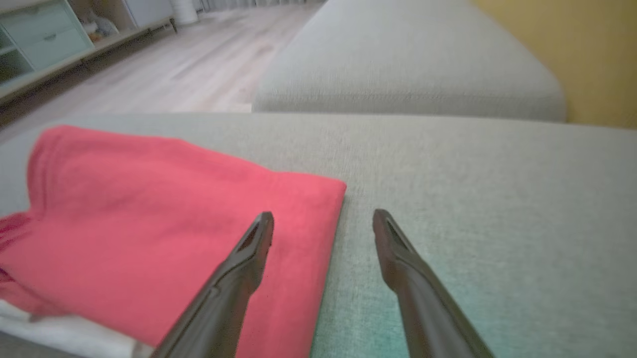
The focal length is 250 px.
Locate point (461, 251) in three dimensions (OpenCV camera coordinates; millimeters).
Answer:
(82, 31, 141)

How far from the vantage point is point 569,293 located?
120 mm

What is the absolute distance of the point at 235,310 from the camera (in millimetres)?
69

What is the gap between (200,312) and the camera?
0.063 metres

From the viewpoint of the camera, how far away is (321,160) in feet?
0.705

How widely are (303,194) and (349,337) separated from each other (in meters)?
0.083

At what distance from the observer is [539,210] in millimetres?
158

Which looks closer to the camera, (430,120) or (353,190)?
(353,190)

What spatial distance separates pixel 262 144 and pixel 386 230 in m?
0.183

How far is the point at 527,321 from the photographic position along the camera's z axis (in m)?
0.114

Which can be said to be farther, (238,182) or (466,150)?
(466,150)

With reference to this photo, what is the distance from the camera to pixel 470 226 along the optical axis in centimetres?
15.2

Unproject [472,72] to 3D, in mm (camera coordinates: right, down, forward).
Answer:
(248, -205, 389)

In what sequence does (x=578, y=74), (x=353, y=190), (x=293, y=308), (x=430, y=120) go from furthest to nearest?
(x=578, y=74), (x=430, y=120), (x=353, y=190), (x=293, y=308)

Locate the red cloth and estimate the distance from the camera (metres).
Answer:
(149, 209), 0.139 metres

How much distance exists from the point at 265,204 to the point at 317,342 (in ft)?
0.254

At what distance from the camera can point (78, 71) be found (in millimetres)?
1857

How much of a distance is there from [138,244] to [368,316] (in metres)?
0.125
